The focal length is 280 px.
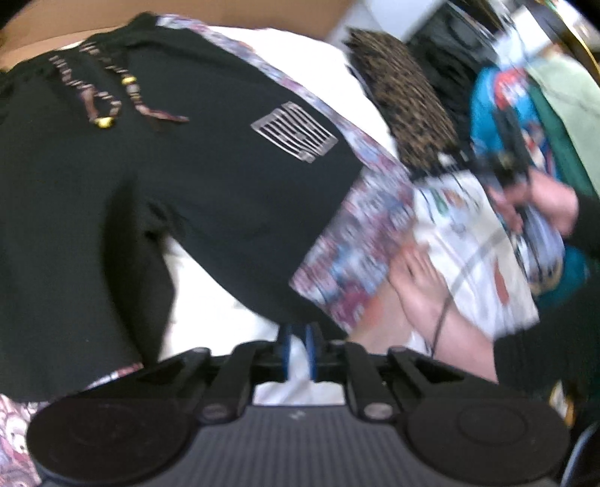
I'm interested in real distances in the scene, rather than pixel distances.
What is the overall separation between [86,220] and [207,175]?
11.6 cm

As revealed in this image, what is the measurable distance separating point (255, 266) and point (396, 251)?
177 millimetres

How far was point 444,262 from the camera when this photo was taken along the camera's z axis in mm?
358

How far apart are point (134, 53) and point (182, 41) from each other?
0.075m

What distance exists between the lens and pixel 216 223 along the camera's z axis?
8.94 inches

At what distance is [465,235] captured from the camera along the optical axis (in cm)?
40.1

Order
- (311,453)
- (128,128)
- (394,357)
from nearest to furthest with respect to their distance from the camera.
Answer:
1. (311,453)
2. (394,357)
3. (128,128)

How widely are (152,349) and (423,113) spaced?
1.617 ft

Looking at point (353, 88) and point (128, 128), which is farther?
point (353, 88)

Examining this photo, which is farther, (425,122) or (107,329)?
(425,122)

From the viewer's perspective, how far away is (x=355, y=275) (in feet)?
0.910

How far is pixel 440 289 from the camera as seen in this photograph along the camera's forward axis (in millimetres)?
326

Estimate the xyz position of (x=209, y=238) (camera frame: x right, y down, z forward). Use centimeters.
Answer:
(-7.4, -1.9, 22.2)

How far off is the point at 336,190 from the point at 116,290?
241 millimetres

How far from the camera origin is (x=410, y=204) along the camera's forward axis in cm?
35.4

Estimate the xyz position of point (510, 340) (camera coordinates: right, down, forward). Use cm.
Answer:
(25.3, 9.4, 25.4)

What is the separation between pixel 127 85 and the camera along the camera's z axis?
0.231 meters

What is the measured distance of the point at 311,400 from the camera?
0.718 ft

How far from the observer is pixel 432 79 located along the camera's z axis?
500 millimetres

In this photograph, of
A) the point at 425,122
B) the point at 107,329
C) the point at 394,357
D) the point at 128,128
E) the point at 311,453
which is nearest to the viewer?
the point at 311,453

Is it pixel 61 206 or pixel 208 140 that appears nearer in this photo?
pixel 61 206

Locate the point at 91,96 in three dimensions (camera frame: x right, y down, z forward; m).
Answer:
(-0.235, -0.188, 0.208)

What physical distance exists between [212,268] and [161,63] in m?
0.285
